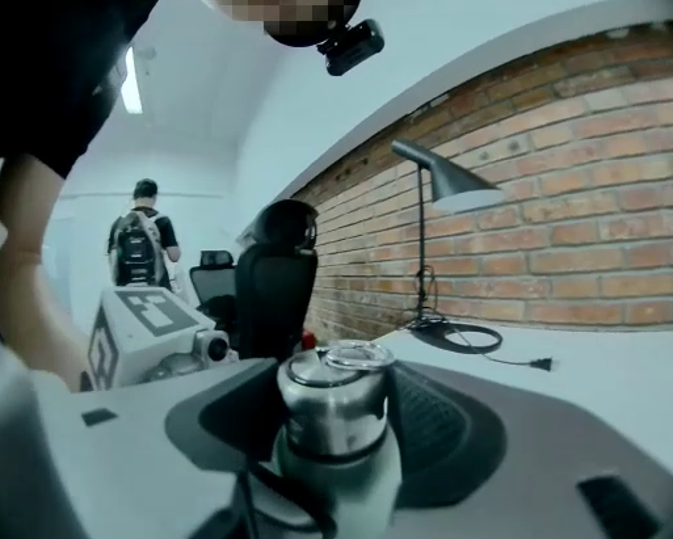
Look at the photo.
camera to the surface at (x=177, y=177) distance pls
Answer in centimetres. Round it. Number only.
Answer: 230
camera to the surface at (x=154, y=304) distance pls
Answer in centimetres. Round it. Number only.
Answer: 12
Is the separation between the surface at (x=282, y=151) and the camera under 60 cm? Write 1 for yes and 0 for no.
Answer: 0
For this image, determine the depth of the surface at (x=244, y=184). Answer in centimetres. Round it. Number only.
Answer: 208
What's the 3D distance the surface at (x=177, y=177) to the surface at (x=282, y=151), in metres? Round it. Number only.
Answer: 2.38
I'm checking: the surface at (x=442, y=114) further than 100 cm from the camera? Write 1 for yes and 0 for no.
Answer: 0
